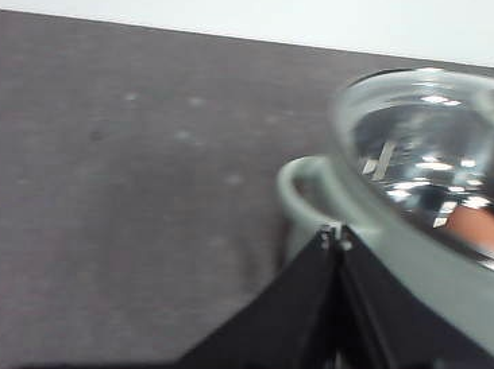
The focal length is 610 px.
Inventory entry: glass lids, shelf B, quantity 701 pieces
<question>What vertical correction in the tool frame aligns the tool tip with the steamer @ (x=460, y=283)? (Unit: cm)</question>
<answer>Roughly 10.1 cm down.</answer>
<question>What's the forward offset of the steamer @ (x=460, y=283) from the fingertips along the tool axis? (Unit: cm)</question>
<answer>It's 12.9 cm.</answer>
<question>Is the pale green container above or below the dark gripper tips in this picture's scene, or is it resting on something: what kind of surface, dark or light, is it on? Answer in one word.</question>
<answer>Dark</answer>
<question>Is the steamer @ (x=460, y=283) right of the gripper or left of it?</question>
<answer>From what I can see, right.</answer>
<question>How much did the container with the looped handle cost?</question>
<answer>Can't tell from the photo.</answer>
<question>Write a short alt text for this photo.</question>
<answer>A pale green pot with a clear lid sits on a speckled surface, with black gripper tips in the foreground.</answer>
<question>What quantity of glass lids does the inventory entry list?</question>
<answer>The entry lists 701 pieces.</answer>
